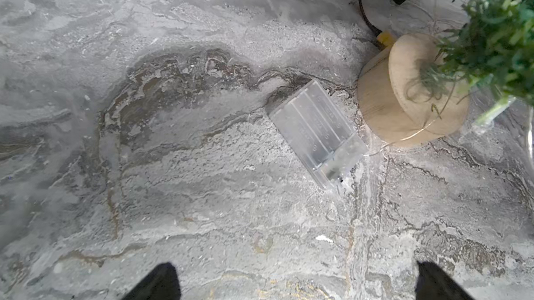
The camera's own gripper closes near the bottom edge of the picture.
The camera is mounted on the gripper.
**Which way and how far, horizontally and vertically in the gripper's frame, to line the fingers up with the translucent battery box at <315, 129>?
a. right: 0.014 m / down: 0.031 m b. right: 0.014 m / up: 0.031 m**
a

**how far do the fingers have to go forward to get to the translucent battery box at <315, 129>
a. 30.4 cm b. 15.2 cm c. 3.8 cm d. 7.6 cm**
b

